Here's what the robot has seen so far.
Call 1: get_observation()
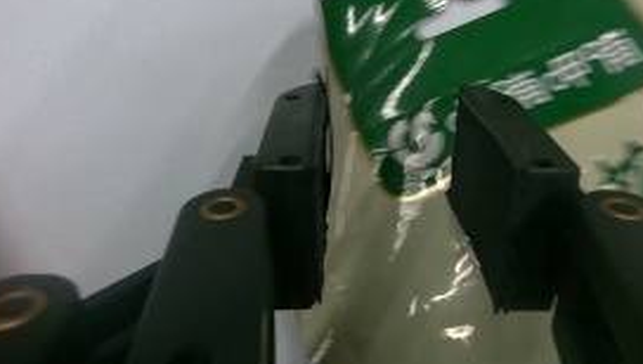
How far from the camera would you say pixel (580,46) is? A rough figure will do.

I'd say 0.12 meters.

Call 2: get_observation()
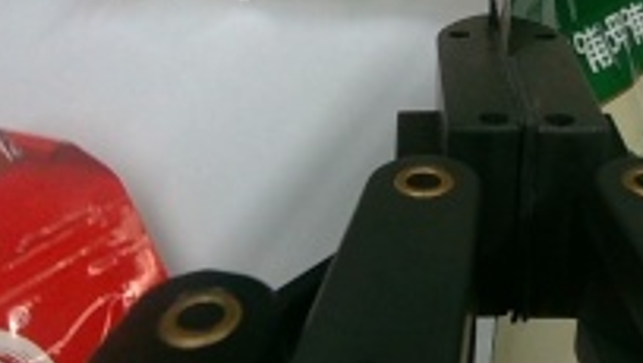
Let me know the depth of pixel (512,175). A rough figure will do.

Maybe 0.09 meters.

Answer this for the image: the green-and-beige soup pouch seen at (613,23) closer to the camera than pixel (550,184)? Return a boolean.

False

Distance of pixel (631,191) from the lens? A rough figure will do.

The depth is 0.07 meters.

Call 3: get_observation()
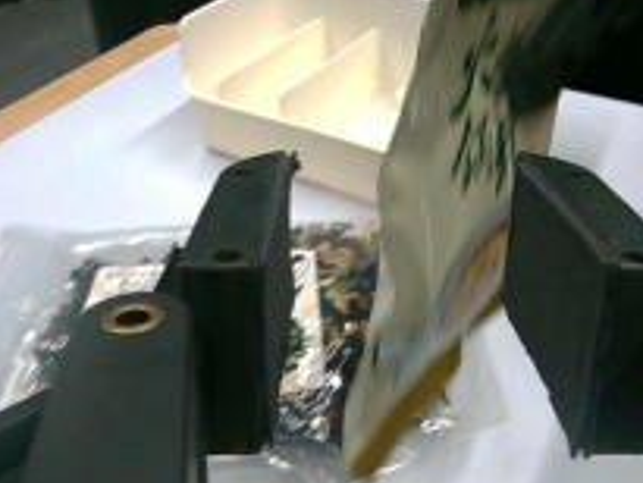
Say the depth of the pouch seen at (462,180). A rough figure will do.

Looks like 0.20 meters.

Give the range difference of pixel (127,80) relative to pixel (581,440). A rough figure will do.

0.52 meters more distance.

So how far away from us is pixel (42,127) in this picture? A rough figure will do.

Approximately 0.54 meters.

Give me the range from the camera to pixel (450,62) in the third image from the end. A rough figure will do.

Somewhere near 0.12 meters.

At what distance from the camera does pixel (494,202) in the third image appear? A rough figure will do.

The camera is 0.22 meters from pixel (494,202) in the third image.

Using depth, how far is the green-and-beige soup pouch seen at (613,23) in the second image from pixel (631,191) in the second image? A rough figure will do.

Best guess: 0.08 meters.

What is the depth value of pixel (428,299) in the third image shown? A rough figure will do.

Depth: 0.20 meters.

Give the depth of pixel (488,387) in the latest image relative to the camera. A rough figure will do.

Looks like 0.33 meters.

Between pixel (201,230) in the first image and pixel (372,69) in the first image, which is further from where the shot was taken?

The more distant is pixel (372,69) in the first image.

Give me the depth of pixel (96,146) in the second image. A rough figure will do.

Its depth is about 0.24 meters.

